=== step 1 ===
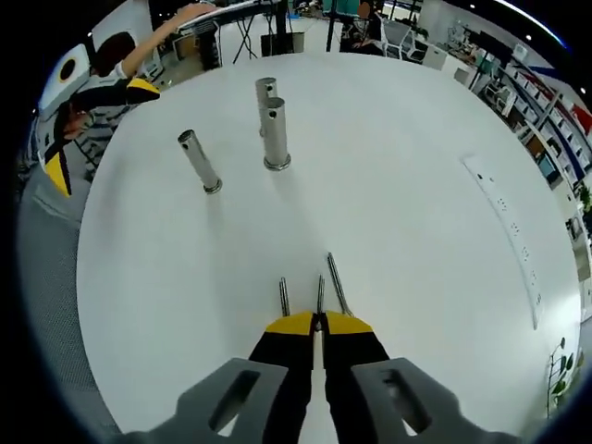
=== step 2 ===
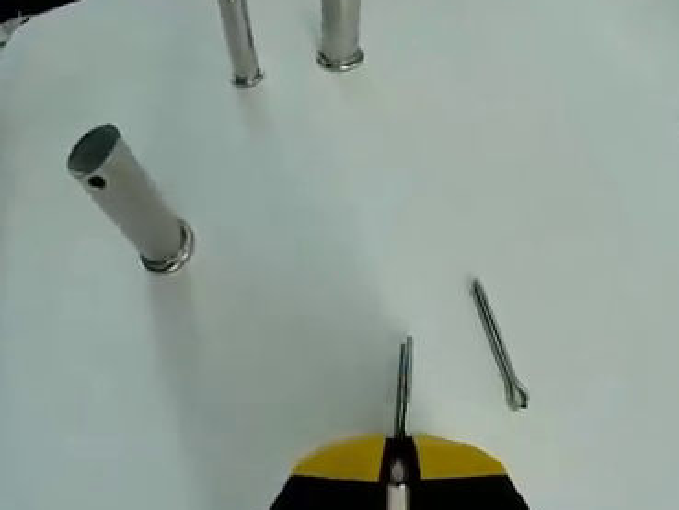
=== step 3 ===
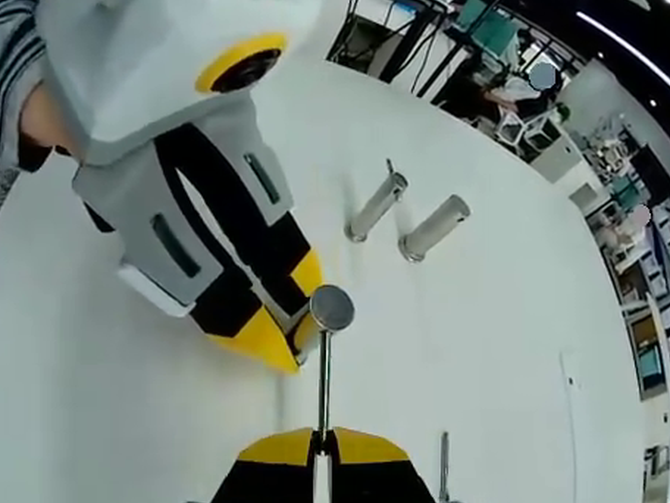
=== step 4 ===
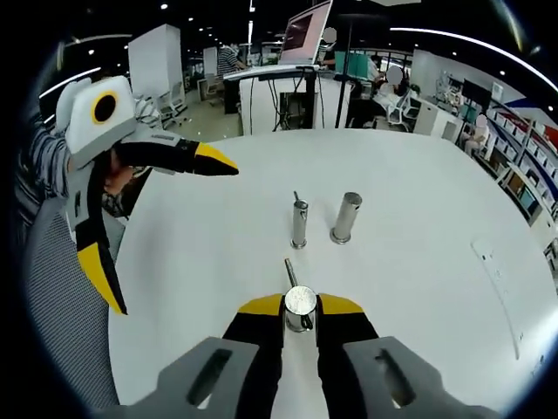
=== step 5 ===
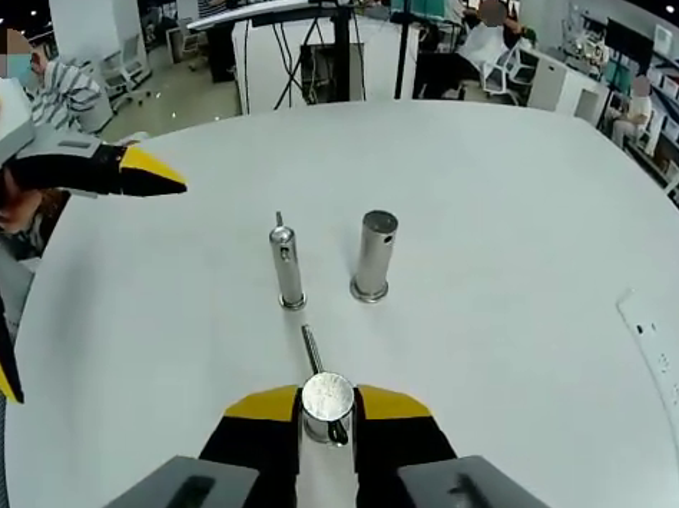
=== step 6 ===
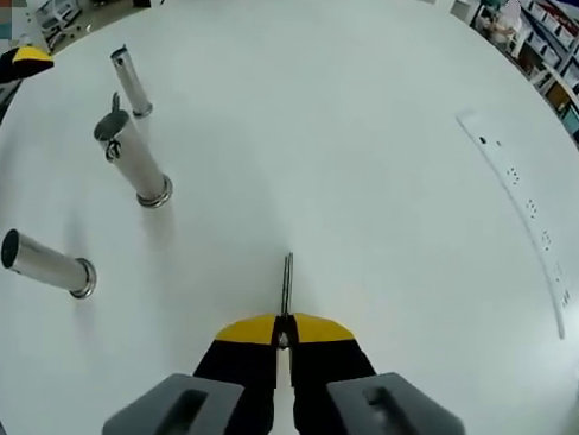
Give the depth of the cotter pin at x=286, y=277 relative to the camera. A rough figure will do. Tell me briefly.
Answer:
14 centimetres or so.
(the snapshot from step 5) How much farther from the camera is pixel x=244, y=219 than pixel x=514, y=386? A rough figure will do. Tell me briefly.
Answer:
By about 9 centimetres.
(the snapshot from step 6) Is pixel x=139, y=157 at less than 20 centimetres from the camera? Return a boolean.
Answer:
true
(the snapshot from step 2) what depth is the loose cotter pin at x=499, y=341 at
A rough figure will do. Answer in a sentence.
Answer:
The depth is 14 centimetres.
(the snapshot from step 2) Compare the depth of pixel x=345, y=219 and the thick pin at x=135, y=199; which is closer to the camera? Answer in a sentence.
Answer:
The closer one is the thick pin at x=135, y=199.
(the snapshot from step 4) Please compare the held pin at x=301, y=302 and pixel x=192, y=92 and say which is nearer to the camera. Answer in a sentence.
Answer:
The held pin at x=301, y=302 is the nearer one.
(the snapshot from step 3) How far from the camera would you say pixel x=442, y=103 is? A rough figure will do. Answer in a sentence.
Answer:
It's about 202 centimetres away.
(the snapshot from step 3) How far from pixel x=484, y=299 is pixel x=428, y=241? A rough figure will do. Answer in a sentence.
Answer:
It's about 10 centimetres.
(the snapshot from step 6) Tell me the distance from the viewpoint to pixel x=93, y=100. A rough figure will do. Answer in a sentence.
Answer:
It's roughly 18 centimetres from the lens.
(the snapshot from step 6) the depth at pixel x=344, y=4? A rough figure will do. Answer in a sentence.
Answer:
Pixel x=344, y=4 sits about 33 centimetres away.
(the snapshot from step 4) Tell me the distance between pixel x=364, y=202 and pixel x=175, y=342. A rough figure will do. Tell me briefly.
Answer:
Estimated: 31 centimetres.
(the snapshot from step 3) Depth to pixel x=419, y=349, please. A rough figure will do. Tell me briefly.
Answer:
21 centimetres or so.
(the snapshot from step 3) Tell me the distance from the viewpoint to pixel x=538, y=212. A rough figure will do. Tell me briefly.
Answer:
49 centimetres from the camera.
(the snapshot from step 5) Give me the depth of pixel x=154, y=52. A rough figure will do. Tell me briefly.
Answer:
Roughly 324 centimetres.
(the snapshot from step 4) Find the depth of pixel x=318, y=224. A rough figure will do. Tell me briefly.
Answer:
Estimated at 24 centimetres.
